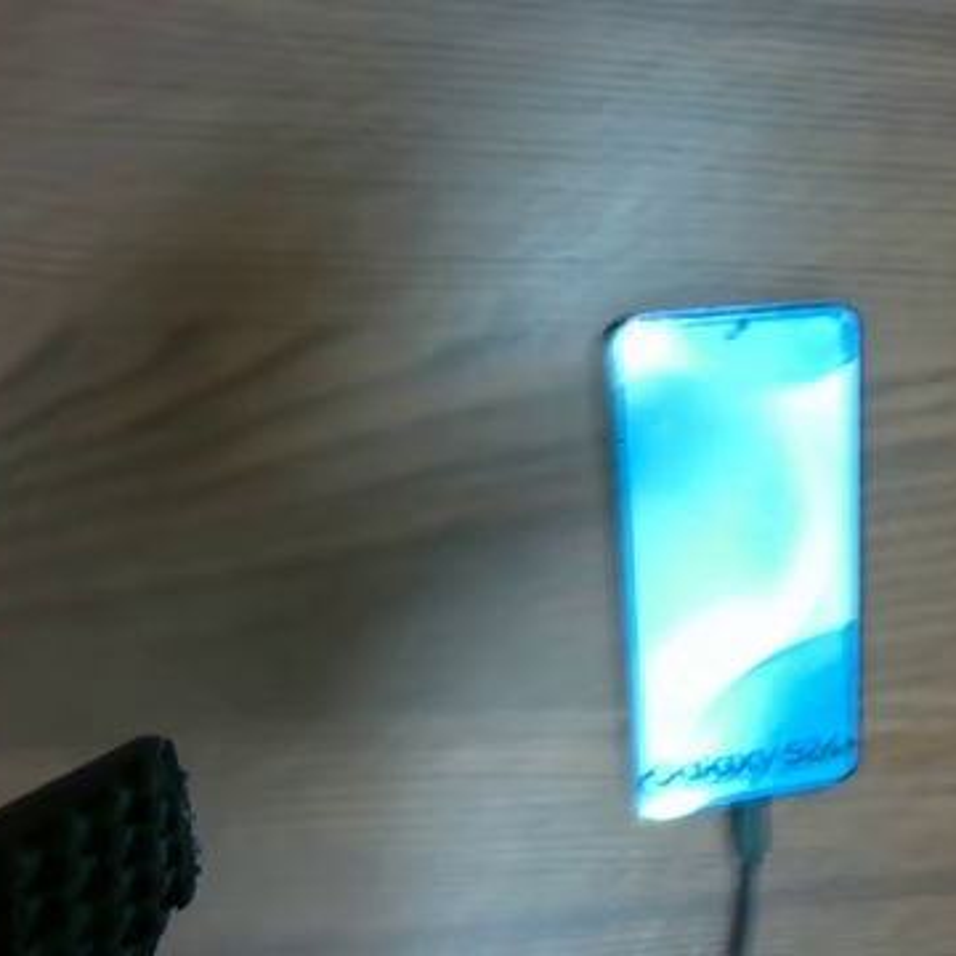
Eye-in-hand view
Measured from the fingertips, the phone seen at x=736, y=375 is 7 inches away.
